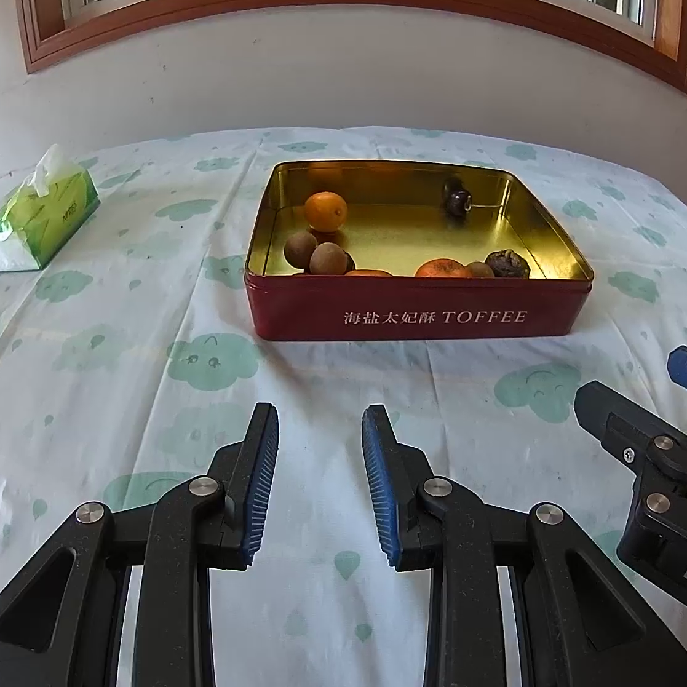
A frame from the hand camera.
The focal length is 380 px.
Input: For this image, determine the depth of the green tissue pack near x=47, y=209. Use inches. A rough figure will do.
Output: 13
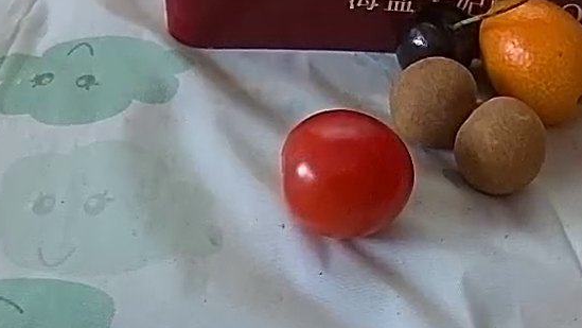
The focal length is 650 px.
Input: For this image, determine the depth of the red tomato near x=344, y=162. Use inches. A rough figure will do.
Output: 6
